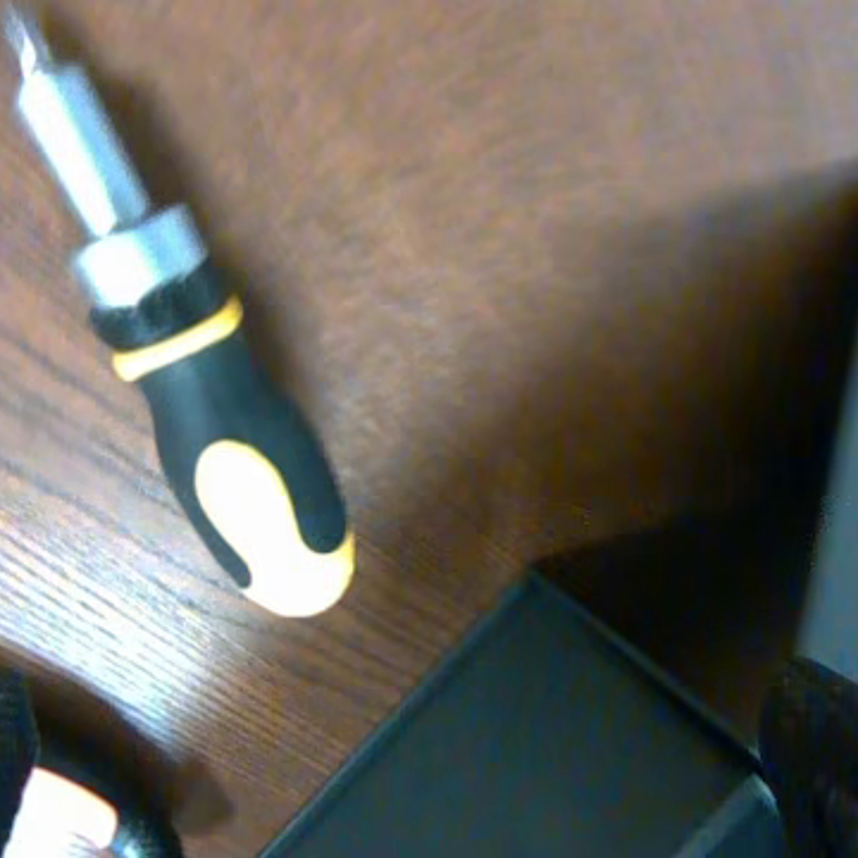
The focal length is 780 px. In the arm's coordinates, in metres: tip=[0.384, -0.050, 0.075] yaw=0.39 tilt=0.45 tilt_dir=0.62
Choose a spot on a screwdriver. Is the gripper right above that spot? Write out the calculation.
Screwdriver: at (239, 449)
Going straight down, the gripper lands at: (267, 514)
Gap right in the image ≈ -0.004 m
Gap up in the image ≈ 0.014 m
Image right, in the arm's axes = (cos(yaw), sin(yaw)) = (cos(0.39), sin(0.39)) = (0.925, 0.380)
Image up, in the arm's axes = (-sin(yaw), cos(yaw)) = (-0.380, 0.925)
Move = gap right × image right + gap up × image up = -0.004 × (0.925, 0.380) + 0.014 × (-0.380, 0.925) = (-0.009, 0.011) m
Target = tip + move = (0.384, -0.050) + (-0.009, 0.011) = (0.375, -0.039) m
Length of the move = √((-0.009)² + 0.011²) = 0.014 m
Lined up (within 0.02 m)? 0.014 < 0.02, so yes
